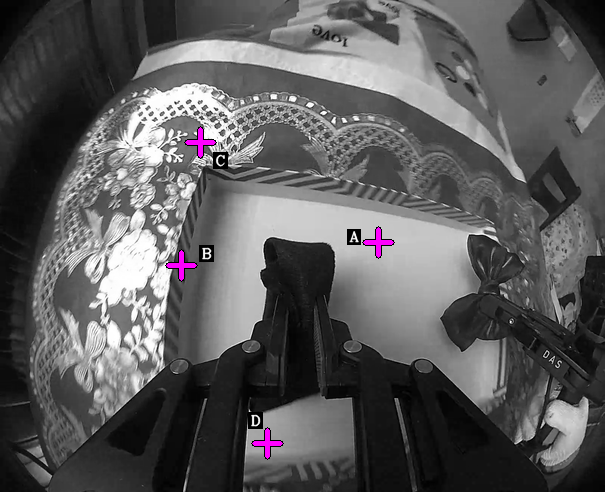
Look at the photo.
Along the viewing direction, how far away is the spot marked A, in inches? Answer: about 8.4 inches
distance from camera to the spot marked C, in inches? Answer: about 7.9 inches
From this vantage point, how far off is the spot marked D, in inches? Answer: about 5.3 inches
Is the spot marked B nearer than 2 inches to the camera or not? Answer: no
